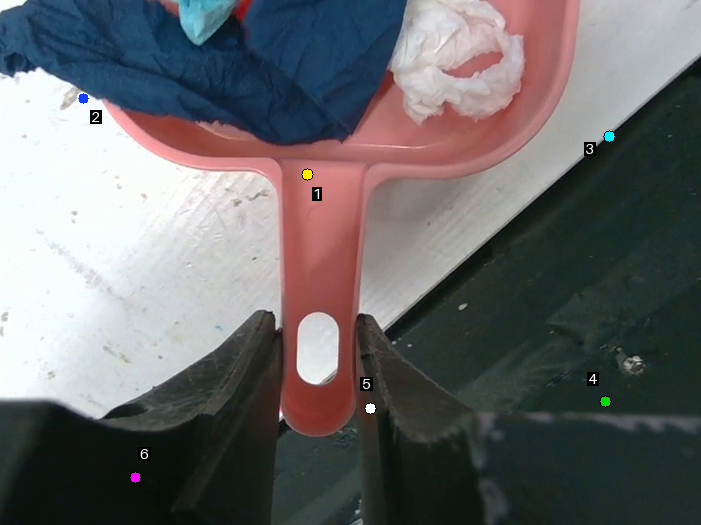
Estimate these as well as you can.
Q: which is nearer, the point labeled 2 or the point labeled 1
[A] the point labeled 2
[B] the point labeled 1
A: B
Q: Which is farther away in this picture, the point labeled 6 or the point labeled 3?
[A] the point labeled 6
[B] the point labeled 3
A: B
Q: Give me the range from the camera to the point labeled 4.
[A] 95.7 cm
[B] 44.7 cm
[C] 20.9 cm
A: C
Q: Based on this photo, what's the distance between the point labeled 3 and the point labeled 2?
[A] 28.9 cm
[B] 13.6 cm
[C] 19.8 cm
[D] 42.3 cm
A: C
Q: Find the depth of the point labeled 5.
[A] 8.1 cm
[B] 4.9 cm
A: A
